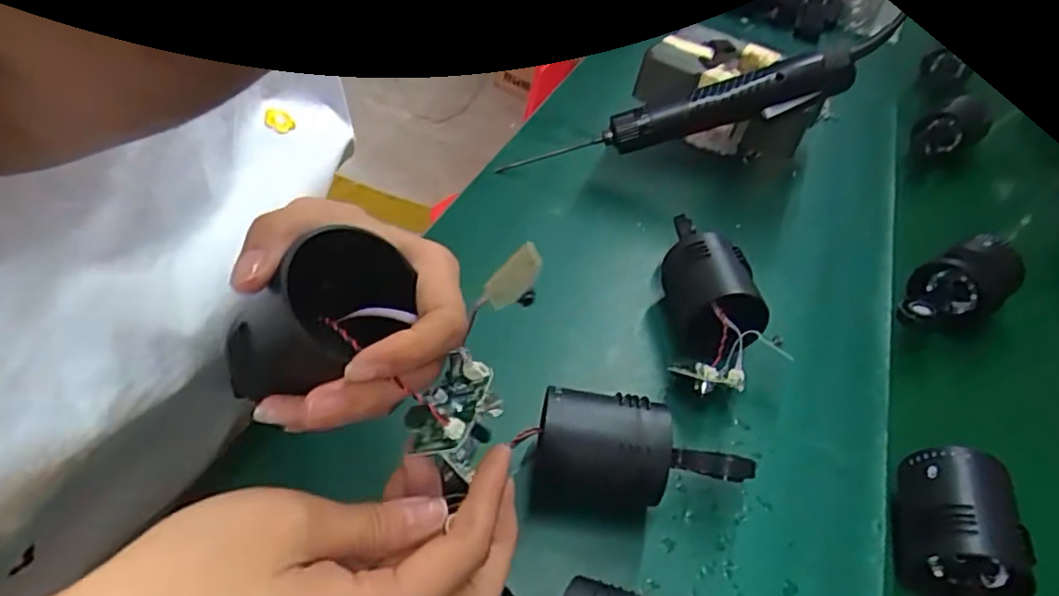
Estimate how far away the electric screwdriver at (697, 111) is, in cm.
55.4
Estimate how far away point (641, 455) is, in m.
0.32
